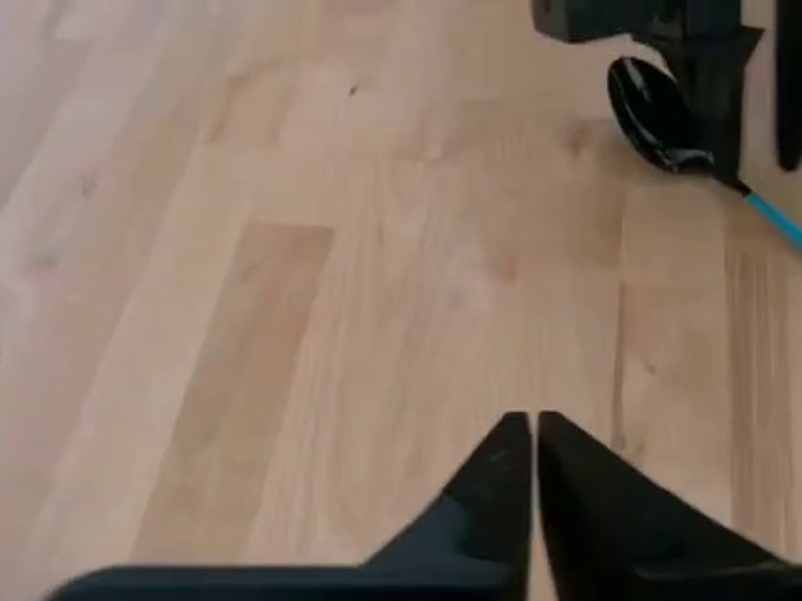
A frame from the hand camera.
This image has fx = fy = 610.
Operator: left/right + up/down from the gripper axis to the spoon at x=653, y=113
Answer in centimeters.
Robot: Right: 7.3 cm / up: 6.0 cm
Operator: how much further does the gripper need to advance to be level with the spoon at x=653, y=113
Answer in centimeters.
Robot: Approximately 21.3 cm
